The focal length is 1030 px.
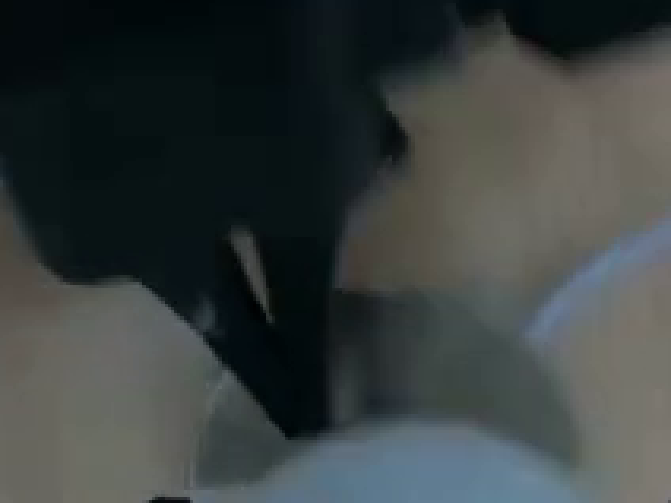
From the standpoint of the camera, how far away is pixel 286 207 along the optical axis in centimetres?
13.8

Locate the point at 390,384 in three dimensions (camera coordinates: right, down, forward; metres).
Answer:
(0.014, 0.035, 0.262)

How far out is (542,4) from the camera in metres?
0.18

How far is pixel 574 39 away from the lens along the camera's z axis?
18.2cm

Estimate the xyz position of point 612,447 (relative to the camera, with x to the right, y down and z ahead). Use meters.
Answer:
(0.073, 0.052, 0.266)

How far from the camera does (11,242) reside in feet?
0.89

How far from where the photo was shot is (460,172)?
0.890 feet

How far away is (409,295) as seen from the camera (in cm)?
26.7

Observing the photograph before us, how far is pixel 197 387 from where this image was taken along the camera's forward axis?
0.881 feet

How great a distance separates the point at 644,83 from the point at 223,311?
0.13 meters

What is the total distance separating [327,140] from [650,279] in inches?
6.35

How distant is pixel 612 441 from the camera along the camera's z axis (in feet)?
0.87

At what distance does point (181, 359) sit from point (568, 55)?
13.3cm

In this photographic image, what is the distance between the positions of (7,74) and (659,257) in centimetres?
19.2

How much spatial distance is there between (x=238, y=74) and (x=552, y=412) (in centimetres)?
16.4

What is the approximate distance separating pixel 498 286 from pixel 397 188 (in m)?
0.04

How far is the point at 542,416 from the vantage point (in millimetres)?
262

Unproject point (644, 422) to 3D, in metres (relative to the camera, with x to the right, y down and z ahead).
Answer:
(0.081, 0.045, 0.267)
